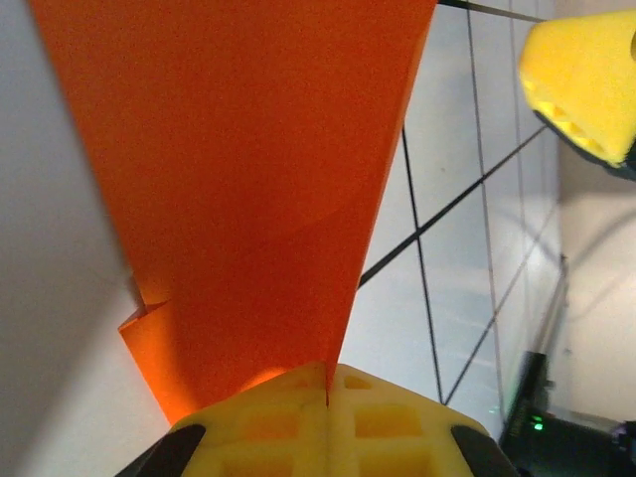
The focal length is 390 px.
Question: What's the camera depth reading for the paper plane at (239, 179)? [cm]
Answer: Roughly 9.4 centimetres.

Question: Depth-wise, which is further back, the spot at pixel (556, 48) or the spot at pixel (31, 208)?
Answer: The spot at pixel (556, 48).

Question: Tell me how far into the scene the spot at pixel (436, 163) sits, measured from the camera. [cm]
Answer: Roughly 19.2 centimetres.

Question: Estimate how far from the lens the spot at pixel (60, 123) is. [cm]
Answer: Roughly 6.8 centimetres.

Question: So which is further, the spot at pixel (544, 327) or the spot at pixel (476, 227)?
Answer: The spot at pixel (544, 327).

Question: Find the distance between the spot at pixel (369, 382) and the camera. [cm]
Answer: Roughly 8.0 centimetres.

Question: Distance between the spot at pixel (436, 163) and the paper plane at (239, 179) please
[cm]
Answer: Roughly 12.7 centimetres.

